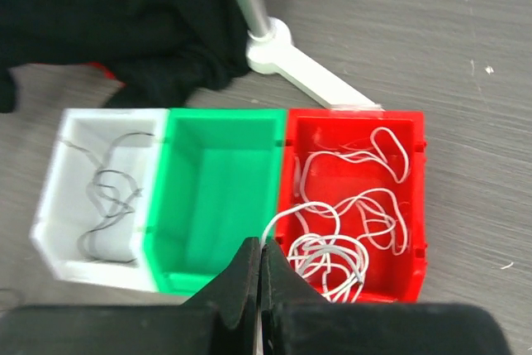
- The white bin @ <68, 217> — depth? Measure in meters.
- Around 0.382 m.
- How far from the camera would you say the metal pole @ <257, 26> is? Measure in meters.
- About 0.372 m.
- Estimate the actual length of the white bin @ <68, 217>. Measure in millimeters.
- It measures roughly 181 mm.
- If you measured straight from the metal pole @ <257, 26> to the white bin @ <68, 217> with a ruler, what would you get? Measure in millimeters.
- Estimated: 285 mm.
